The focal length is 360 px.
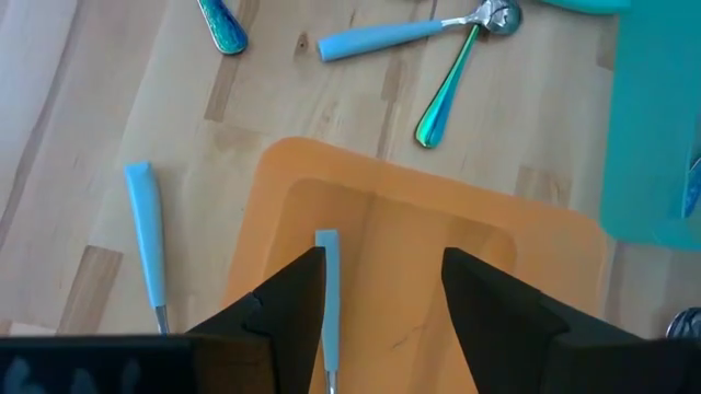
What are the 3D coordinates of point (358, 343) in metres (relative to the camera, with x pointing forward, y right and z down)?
(0.233, 0.003, 0.094)

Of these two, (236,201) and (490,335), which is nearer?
(490,335)

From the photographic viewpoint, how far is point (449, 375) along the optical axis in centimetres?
23.8

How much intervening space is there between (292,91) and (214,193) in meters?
0.085

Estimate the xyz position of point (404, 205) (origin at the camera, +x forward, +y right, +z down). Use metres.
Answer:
(0.243, 0.035, 0.003)

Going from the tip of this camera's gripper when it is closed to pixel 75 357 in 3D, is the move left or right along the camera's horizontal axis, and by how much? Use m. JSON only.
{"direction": "left", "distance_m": 0.038}

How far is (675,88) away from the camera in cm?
26.7

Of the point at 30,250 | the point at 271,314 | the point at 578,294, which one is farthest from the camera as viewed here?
the point at 578,294

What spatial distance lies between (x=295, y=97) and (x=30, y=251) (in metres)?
0.188

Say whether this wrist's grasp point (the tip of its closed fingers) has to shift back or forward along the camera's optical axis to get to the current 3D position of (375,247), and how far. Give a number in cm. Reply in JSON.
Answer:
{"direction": "forward", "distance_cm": 12.9}

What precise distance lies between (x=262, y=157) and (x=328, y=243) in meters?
0.071

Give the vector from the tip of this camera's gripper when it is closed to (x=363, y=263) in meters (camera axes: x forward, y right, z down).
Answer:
(0.127, -0.004, 0.023)

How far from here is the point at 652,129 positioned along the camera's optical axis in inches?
10.43

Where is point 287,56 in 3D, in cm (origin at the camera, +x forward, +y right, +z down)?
(24.0, -4.5, -9.8)

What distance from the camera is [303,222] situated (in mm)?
234

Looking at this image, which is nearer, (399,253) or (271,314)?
(271,314)

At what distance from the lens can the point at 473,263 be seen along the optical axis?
9.2 centimetres

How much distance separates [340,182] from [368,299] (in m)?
0.080

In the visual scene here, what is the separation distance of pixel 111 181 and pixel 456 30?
0.838 ft

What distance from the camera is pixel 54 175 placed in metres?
0.217

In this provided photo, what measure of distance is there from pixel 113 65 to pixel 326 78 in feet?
0.451

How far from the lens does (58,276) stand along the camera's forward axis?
214 millimetres

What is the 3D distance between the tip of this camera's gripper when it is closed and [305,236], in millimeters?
131

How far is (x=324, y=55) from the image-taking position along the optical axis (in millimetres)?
236

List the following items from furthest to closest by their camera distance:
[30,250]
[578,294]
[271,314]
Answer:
1. [578,294]
2. [30,250]
3. [271,314]

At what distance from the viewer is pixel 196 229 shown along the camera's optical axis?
225mm
